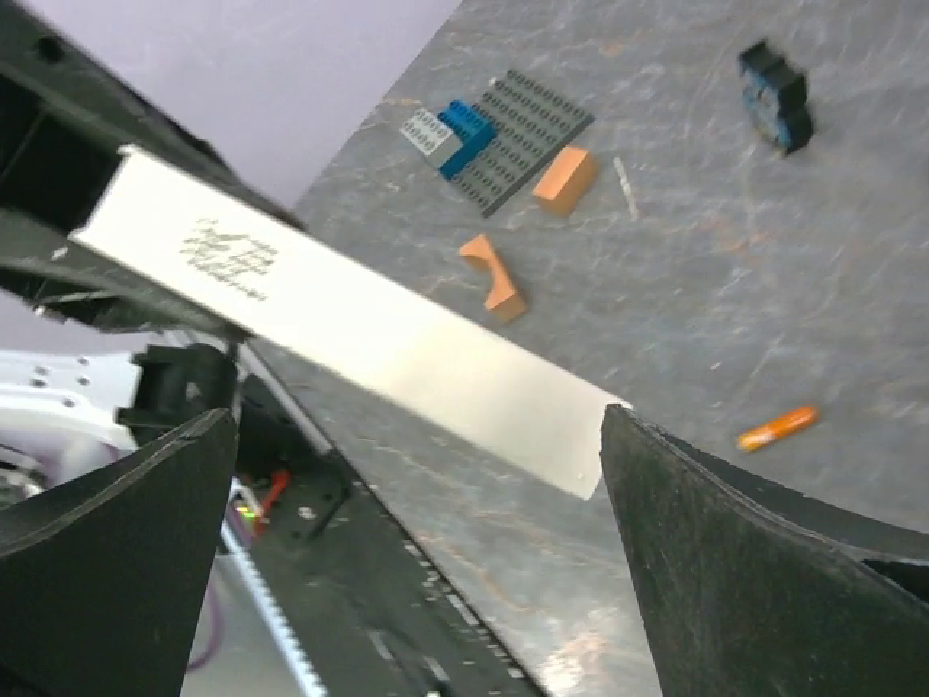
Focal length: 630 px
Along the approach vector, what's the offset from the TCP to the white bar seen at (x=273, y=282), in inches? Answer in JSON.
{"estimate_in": 1.4}
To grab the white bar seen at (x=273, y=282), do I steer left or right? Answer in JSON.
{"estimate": "left"}
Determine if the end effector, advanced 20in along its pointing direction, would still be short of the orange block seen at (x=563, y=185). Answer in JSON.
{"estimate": false}
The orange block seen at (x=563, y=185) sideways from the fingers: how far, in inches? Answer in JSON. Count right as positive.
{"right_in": 4.5}
